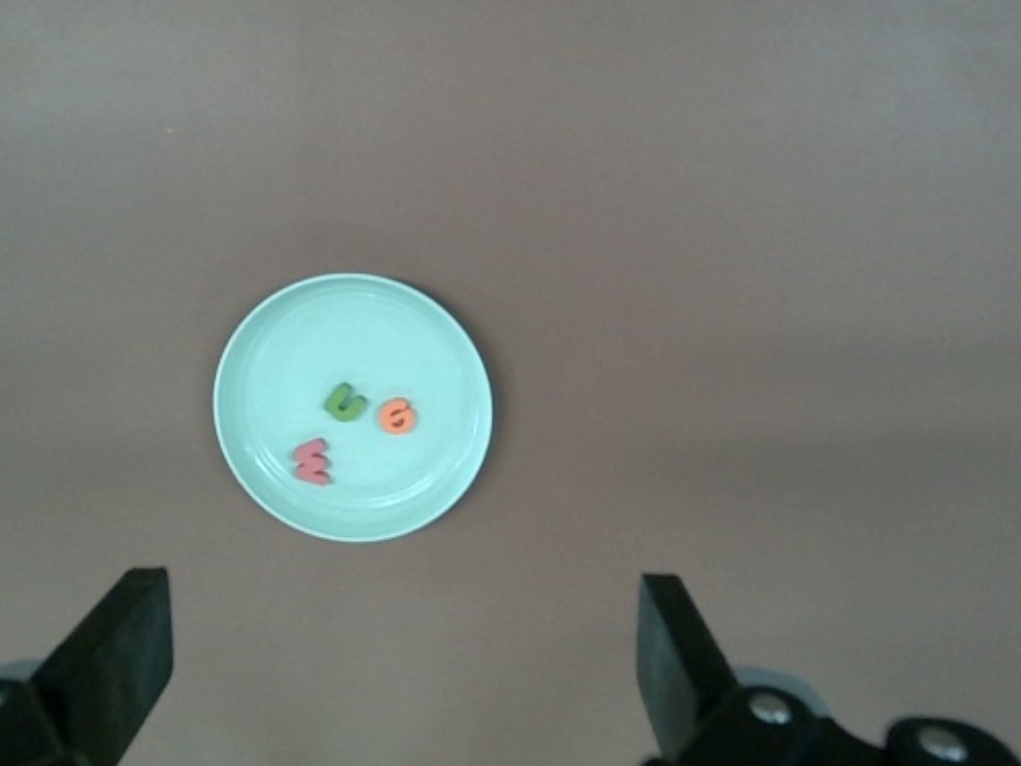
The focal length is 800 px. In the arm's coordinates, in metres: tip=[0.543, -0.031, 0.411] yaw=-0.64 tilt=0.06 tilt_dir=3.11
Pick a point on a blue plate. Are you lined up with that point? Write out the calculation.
Blue plate: at (369, 334)
Going straight down, the gripper lands at: (472, 298)
Offset right in the image ~ -0.074 m
Offset up in the image ~ -0.025 m
Image right, in the arm's axes = (cos(yaw), sin(yaw)) = (cos(-0.64), sin(-0.64)) = (0.802, -0.597)
Image up, in the arm's axes = (-sin(yaw), cos(yaw)) = (0.597, 0.802)
Move = offset right * image right + offset up * image up = -0.074 * (0.802, -0.597) + (-0.025) * (0.597, 0.802) = (-0.074, 0.024) m
New position = tip + move = (0.543, -0.031) + (-0.074, 0.024) = (0.469, -0.007) m
Length of the move = sqrt((-0.074)**2 + 0.024**2) = 0.078 m
Lined up (within 0.02 m)? 0.078 >= 0.02, so no
